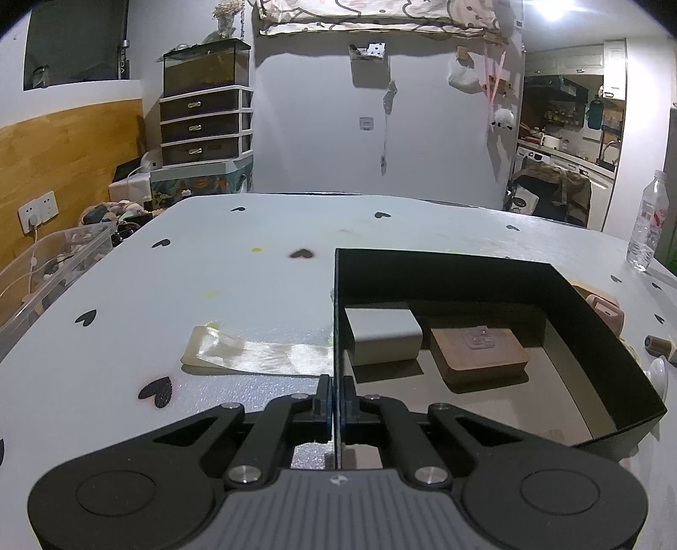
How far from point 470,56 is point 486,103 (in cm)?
21.5

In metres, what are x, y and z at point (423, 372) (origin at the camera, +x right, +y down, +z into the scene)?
(0.063, 0.046, 0.225)

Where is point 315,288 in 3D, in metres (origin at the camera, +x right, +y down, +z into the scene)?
(-0.022, -0.021, 0.319)

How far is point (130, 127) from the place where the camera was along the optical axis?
0.981m

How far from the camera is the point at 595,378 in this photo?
0.178 meters

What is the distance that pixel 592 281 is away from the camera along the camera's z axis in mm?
371

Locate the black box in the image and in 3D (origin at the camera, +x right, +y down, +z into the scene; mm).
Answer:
(499, 271), at (139, -33, 246)

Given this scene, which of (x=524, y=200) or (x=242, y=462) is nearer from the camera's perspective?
(x=242, y=462)

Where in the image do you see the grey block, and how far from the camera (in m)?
(383, 334), 0.217 m

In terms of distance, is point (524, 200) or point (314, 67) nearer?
point (314, 67)

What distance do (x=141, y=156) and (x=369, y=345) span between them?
144.4 cm

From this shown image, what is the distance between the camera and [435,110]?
1055 millimetres

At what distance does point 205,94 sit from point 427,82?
0.851 metres

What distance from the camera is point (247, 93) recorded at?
0.970 m

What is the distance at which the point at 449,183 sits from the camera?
4.033 feet

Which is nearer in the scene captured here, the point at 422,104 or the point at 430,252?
the point at 430,252

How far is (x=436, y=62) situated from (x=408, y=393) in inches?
51.45

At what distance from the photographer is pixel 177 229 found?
0.454m

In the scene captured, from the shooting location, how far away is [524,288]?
254mm
